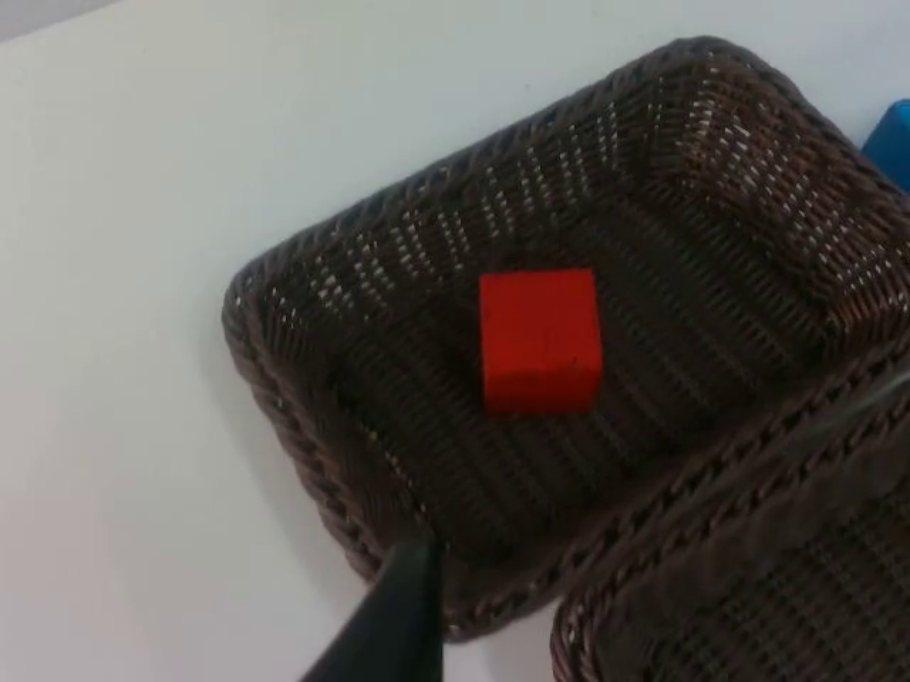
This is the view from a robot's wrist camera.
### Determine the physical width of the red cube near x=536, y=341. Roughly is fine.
2 in, roughly.

